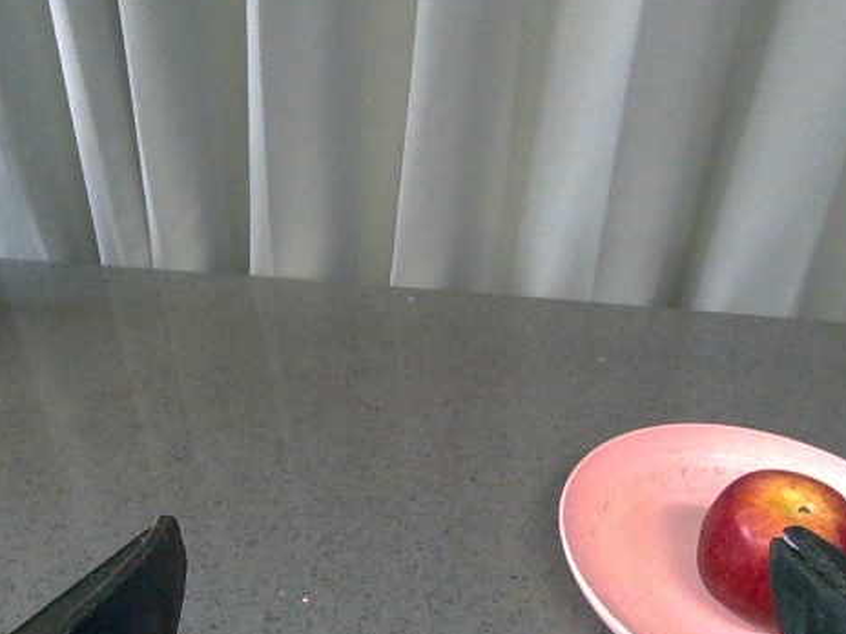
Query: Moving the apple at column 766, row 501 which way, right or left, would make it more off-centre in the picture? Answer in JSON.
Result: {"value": "right"}
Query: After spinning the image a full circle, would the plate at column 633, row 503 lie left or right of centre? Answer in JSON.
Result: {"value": "right"}
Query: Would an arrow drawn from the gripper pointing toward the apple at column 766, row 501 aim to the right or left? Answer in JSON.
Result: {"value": "right"}
